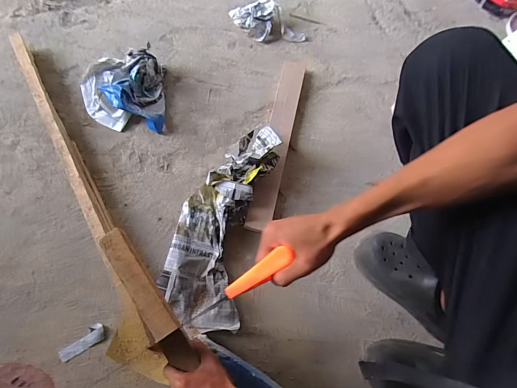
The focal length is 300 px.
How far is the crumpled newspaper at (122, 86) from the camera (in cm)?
70.9
